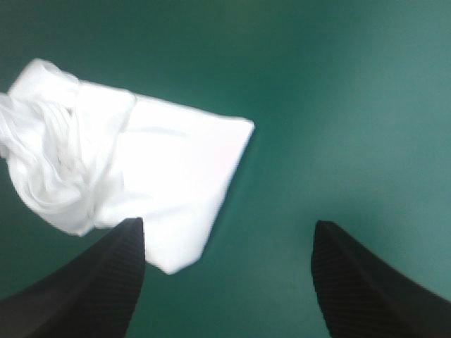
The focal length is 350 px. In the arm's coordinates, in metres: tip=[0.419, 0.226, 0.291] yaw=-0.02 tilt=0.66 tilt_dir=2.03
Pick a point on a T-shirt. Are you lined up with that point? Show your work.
T-shirt: pixel (163, 162)
Spot straight below the gripper: (299, 235)
Gap right in the picture ≈ -0.128 m
Gap up in the picture ≈ 0.067 m
Picture right, in the arm's axes = (cos(yaw), sin(yaw)) = (cos(-0.02), sin(-0.02)) = (1.000, -0.020)
Picture up, in the arm's axes = (-sin(yaw), cos(yaw)) = (0.020, 1.000)
Move = gap right × picture right + gap up × picture up = -0.128 × (1.000, -0.020) + 0.067 × (0.020, 1.000) = (-0.127, 0.070) m
Goal = tip + move = (0.419, 0.226) + (-0.127, 0.070) = (0.292, 0.296) m
Distance to move = √((-0.127)² + 0.070²) = 0.145 m
Lined up (within 0.02 m)? 0.145 ≥ 0.02, so no
